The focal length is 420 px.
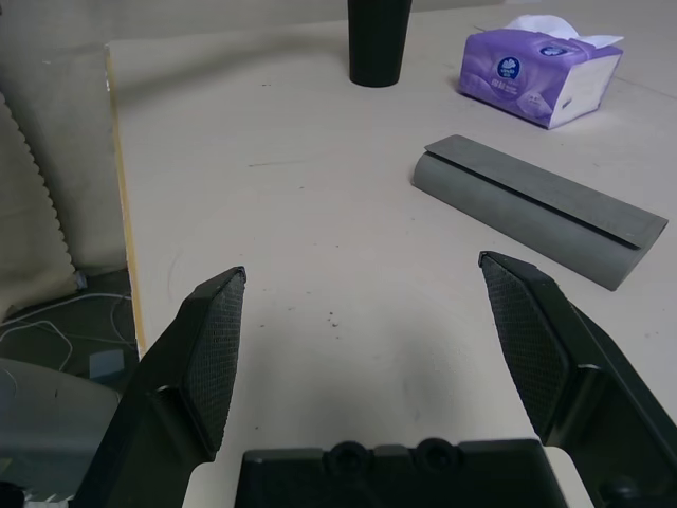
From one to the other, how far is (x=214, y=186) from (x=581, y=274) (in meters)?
0.266

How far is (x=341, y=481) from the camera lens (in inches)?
2.42

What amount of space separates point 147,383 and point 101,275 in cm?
143.4

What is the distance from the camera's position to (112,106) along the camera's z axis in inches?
17.87

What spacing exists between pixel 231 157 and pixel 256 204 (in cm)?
8.1

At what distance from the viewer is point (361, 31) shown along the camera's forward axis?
0.462 metres

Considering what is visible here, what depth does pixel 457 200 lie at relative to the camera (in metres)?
0.298

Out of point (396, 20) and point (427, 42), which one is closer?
point (396, 20)

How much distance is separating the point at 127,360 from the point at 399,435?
43.23 inches

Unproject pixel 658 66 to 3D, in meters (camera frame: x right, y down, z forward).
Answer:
(0.438, -0.251, 0.556)

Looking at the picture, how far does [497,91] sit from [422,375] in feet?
1.163

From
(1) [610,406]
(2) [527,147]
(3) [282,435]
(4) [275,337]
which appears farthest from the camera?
(2) [527,147]

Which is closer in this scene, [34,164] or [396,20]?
[396,20]

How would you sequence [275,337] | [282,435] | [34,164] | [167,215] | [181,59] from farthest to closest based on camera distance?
[34,164], [181,59], [167,215], [275,337], [282,435]

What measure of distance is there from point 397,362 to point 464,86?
0.376 meters

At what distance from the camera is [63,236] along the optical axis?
1.206 m

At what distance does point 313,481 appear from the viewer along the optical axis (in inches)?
2.43

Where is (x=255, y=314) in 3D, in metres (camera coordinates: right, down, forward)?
(-0.042, 0.034, 0.231)

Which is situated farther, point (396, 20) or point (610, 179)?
point (396, 20)

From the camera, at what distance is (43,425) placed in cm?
42.8

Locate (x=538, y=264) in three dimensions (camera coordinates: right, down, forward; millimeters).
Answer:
(130, 7, 260)

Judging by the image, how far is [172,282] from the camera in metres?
0.250

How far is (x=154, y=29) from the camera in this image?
0.971 metres
